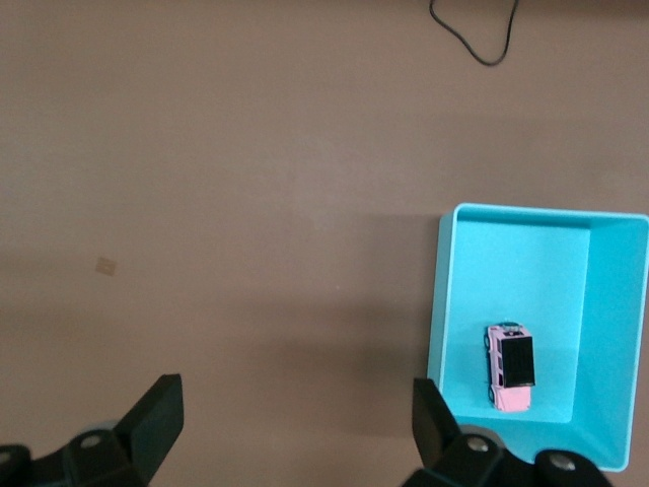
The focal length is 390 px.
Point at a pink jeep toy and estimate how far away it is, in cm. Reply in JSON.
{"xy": [508, 340], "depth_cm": 53.2}
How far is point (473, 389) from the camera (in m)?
0.587
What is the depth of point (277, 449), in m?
0.596
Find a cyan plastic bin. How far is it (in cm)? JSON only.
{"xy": [562, 273], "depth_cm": 57.5}
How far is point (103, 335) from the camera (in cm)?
59.6
